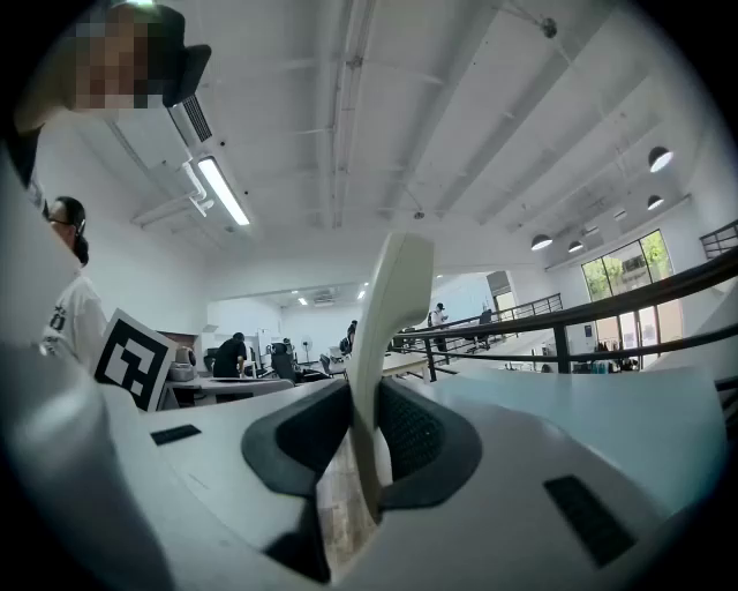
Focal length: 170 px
<question>Could you check which is nearer to the camera, the surface at 211,254 or the surface at 367,144?</question>
<answer>the surface at 367,144</answer>
<question>Could you estimate how far the surface at 509,239 is from the camera in m?</question>
<answer>approx. 4.60 metres</answer>
<question>What is the depth value of the surface at 430,197 in m?</question>
<answer>approx. 3.59 metres</answer>
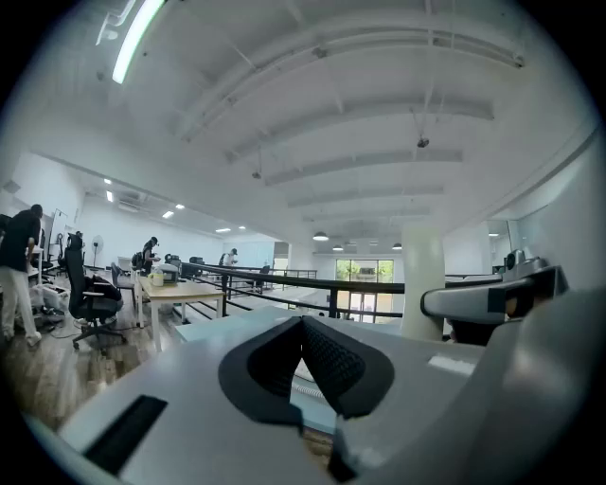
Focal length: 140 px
<question>Could you check which is nearer to the camera, the surface at 226,117 or the surface at 381,195?</question>
<answer>the surface at 226,117</answer>
<question>Could you estimate how far the surface at 228,143 is from the camera in m?</question>
<answer>approx. 2.67 metres</answer>
<question>What is the depth value of the surface at 341,138 in m?</question>
<answer>approx. 2.58 metres</answer>
